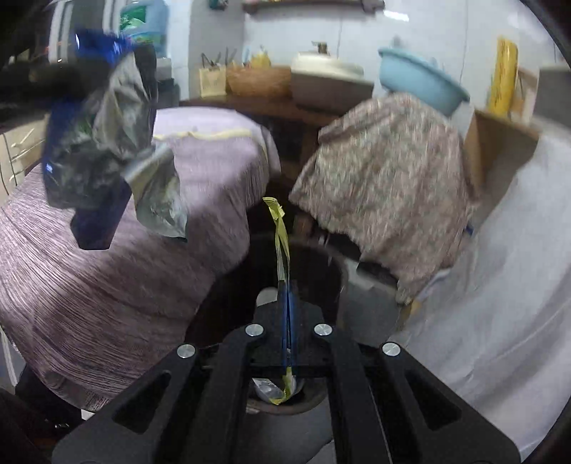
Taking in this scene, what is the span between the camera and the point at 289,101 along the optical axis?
0.689 m

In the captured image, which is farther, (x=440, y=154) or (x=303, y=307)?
(x=440, y=154)

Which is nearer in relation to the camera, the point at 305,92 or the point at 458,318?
the point at 458,318

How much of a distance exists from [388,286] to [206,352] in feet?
3.084

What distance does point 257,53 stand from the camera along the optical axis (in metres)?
0.900

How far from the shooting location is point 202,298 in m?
0.273

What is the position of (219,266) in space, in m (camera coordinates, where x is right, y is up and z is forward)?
(-0.086, -0.046, 0.275)

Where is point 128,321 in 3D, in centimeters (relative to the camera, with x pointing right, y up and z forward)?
(-14.8, -8.5, 15.5)

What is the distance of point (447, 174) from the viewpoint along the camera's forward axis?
476 mm

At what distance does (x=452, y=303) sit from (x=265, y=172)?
1.540ft

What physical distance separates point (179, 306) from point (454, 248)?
2.522 ft

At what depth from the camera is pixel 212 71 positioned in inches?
31.58

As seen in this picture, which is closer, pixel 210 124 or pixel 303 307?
pixel 303 307

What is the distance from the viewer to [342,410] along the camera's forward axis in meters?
0.041

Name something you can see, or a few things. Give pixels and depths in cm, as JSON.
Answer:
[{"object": "round dark bin", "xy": [318, 264], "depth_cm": 41.1}]

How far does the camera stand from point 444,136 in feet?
1.422

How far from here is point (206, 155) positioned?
0.310 metres

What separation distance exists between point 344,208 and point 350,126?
0.272 metres
